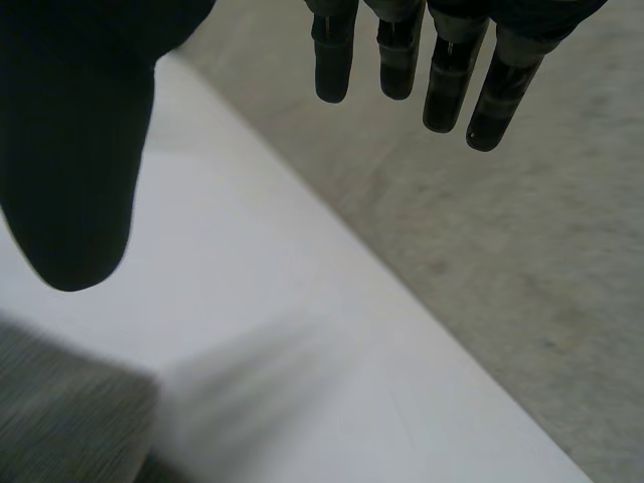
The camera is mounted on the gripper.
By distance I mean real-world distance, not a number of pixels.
### Determine the distance from point column 312, row 333 to point column 279, row 135.
48.0 centimetres

### Of the two, point column 312, row 333 and point column 400, row 165, which is closest to the camera?
point column 312, row 333

### Tell me whether point column 279, row 135 is closer to the camera than point column 321, row 248.
no

### Which of the two, point column 557, row 213 or point column 256, row 429, is further from the camera?
point column 557, row 213

